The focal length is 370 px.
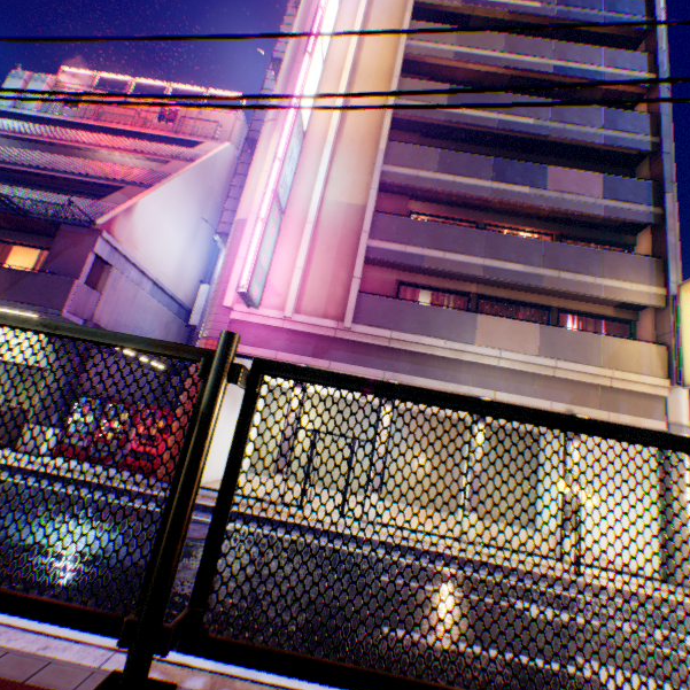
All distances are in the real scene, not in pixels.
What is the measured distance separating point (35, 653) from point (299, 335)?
963 centimetres

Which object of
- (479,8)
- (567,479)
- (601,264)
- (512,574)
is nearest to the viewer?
(512,574)

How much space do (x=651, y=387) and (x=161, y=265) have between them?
18662mm

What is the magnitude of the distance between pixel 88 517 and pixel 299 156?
14.1 metres

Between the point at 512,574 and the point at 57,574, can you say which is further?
the point at 512,574

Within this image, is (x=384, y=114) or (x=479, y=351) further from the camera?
(x=384, y=114)

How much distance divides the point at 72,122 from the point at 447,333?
79.0ft

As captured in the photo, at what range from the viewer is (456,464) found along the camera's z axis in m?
1.60

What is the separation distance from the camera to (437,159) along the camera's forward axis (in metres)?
13.7

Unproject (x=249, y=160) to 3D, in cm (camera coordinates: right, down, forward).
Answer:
(-427, -827, 1650)

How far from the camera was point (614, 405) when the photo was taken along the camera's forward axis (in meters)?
11.4

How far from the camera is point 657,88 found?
47.3 ft

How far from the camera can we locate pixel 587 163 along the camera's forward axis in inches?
600

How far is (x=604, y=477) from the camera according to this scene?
13350mm

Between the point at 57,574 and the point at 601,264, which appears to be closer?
the point at 57,574

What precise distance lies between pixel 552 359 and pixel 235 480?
1227 cm

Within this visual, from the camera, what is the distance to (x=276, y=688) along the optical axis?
9.72 feet

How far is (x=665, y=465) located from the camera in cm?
1101

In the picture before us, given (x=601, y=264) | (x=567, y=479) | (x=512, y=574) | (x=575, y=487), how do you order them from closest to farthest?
(x=512, y=574), (x=575, y=487), (x=567, y=479), (x=601, y=264)

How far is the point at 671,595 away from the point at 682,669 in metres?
4.81

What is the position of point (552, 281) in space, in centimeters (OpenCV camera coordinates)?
(698, -212, 1232)

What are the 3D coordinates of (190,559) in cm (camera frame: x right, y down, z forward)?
(-249, 344, 588)

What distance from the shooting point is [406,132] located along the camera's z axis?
15572mm
